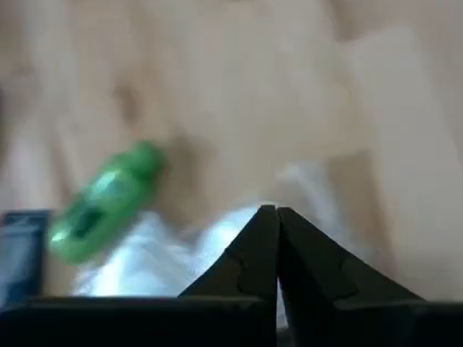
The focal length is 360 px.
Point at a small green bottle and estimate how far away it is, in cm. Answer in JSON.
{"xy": [101, 211], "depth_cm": 24.7}
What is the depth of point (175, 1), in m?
0.27
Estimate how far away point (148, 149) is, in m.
0.25
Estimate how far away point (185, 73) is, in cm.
26.2
